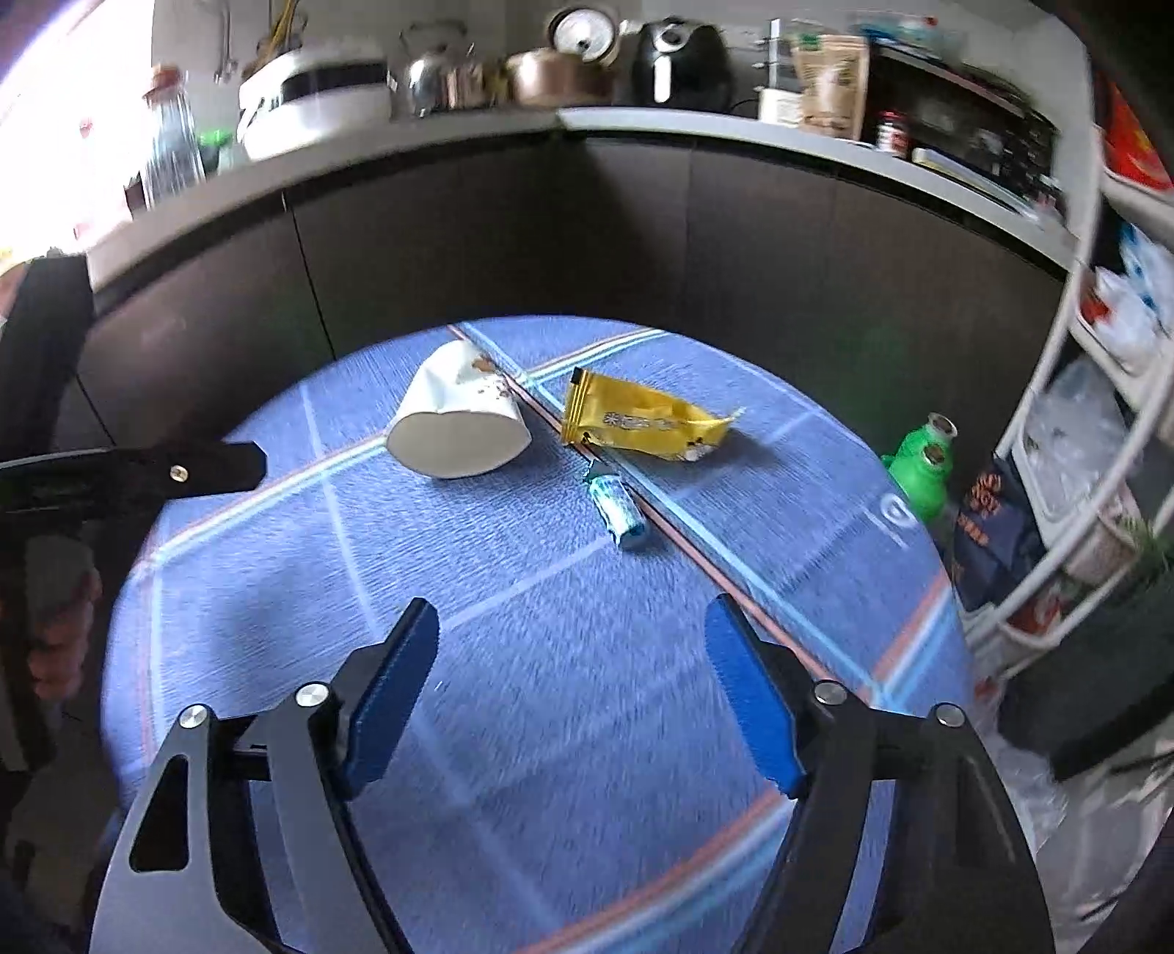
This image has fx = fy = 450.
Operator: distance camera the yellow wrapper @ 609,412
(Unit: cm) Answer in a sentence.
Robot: In this image, the depth of the yellow wrapper @ 609,412 is roughly 23.4 cm.
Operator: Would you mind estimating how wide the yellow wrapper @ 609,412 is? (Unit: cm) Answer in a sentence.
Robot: A gripper closing on the yellow wrapper @ 609,412 needs an opening of about 3.6 cm.
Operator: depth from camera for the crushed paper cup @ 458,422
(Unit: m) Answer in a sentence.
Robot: The crushed paper cup @ 458,422 appears at a camera distance of 0.247 m.
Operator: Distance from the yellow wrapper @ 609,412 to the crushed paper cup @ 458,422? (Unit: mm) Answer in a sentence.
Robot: A string stretched from the crushed paper cup @ 458,422 to the yellow wrapper @ 609,412 would measure 85 mm.
